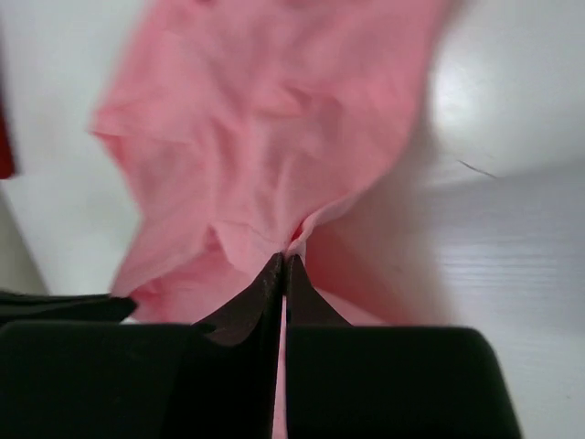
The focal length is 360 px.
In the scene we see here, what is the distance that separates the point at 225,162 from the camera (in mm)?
228

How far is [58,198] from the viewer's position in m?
0.445

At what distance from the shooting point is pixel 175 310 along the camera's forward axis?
289 millimetres

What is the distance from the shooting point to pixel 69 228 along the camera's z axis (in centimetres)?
45.4

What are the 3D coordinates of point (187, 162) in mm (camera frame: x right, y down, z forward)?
(-81, -39, 256)

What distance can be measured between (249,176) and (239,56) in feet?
0.225

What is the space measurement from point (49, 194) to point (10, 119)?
10.2cm

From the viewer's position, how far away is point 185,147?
25.2 cm

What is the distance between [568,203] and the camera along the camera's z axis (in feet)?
0.470

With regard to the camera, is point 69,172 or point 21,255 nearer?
point 69,172

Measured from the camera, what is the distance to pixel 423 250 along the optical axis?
186 millimetres

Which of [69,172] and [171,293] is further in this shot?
[69,172]

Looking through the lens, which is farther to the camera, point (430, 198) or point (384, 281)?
point (384, 281)

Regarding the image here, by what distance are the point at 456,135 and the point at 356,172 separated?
5.1 centimetres

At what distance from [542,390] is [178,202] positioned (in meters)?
0.250

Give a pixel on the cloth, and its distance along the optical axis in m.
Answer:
[265, 137], 0.198 m

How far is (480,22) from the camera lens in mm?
140

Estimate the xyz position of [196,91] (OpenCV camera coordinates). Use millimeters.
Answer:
(-67, -80, 229)
